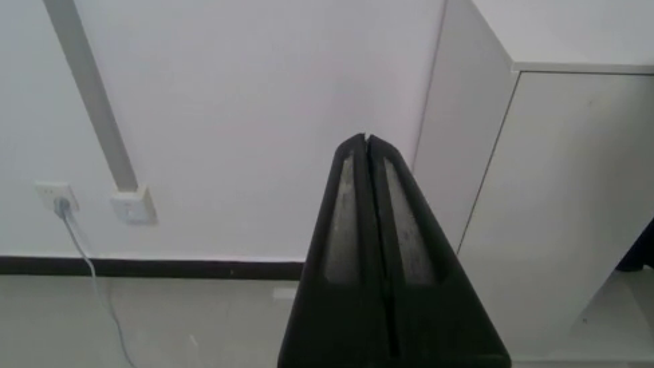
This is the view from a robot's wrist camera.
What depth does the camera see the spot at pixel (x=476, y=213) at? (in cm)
Around 53.6 cm
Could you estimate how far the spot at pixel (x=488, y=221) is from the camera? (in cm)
Around 54.8 cm
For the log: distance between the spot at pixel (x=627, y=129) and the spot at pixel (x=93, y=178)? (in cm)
Around 90.2 cm
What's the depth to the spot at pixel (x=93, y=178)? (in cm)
Around 90.0 cm
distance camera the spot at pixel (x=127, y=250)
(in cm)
Around 106.4 cm
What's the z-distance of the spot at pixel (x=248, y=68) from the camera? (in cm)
Around 72.5 cm
